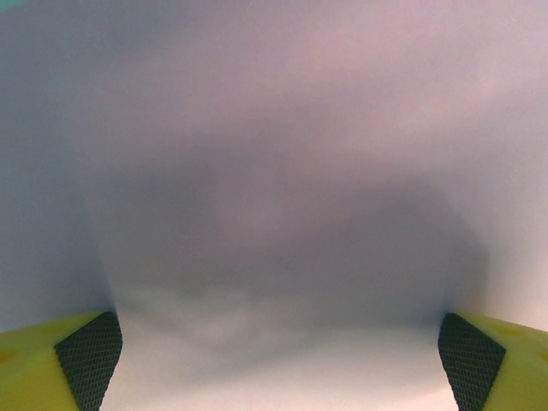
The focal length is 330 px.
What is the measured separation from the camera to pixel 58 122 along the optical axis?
0.077 meters

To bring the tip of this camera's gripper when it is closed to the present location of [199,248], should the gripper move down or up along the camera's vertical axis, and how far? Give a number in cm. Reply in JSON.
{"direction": "up", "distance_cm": 2.3}

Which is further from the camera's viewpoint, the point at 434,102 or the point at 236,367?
the point at 236,367

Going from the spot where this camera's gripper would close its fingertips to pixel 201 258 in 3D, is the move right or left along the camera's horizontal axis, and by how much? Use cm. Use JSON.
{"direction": "left", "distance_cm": 2.0}

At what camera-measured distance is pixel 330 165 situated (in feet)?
0.262

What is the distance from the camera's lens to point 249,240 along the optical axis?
8.5 cm

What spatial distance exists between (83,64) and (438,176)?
87 millimetres

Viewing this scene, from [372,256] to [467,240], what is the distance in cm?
2.5

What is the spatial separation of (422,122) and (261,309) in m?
0.063

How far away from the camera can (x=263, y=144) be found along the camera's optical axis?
7.9cm

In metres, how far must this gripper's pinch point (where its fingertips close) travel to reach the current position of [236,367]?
0.018

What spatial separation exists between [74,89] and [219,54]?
0.034 meters

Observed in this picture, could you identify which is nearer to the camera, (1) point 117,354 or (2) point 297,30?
(2) point 297,30

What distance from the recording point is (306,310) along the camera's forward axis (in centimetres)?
9.1

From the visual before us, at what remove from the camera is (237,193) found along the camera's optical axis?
8.2cm

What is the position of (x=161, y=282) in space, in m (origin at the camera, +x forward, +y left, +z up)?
(0.089, 0.030, -0.021)

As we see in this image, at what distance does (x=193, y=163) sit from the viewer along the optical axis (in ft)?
0.262

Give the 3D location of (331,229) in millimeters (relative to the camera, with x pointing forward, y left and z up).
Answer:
(84, -15, -6)

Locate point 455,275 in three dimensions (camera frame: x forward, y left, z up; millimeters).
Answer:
(88, -48, -19)

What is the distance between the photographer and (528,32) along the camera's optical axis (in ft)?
0.235

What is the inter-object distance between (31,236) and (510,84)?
4.81 inches

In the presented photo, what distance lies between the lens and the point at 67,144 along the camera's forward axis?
0.079 metres

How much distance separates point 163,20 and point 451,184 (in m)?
0.076

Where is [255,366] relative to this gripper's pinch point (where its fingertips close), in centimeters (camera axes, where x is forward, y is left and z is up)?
(0.3, 0.7, -1.2)
